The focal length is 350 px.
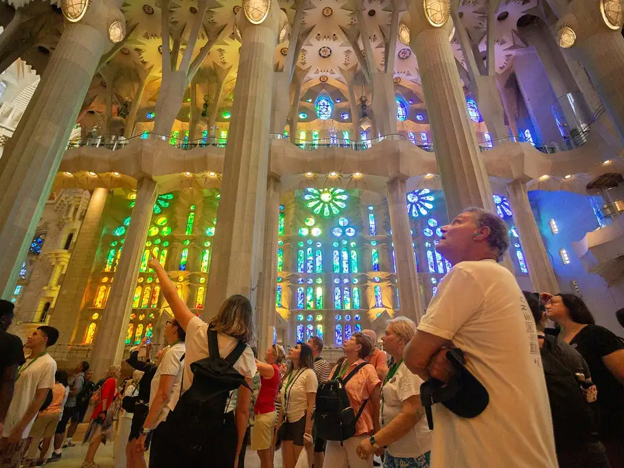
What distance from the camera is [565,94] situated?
15.9 meters

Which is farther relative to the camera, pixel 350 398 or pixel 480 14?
pixel 480 14

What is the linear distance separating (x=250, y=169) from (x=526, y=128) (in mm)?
16906

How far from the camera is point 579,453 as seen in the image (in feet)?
6.02

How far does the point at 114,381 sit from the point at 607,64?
558 inches

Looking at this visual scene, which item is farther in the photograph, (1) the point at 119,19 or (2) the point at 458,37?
(2) the point at 458,37

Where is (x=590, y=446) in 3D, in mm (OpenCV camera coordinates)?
(1458, 1111, 1835)

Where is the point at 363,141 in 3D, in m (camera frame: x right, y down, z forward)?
(2.24, -4.03, 15.27)

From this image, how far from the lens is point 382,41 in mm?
18644

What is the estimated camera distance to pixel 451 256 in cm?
162

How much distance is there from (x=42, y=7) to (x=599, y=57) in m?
22.1

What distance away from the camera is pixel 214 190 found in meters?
19.9

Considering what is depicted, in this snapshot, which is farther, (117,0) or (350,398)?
(117,0)

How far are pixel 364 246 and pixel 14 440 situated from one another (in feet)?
54.0

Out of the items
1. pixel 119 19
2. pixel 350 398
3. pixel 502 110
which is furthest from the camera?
pixel 502 110

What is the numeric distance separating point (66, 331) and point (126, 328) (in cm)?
593

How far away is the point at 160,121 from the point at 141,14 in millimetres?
6974

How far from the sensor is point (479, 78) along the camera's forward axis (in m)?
15.3

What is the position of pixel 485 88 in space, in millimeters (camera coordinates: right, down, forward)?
(7505, -6271, 15188)

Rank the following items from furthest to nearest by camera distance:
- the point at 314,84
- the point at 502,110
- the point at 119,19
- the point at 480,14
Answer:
the point at 314,84 → the point at 480,14 → the point at 502,110 → the point at 119,19

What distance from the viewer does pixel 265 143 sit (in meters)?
9.66

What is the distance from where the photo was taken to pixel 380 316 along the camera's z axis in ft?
54.3

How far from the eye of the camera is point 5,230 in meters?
7.49
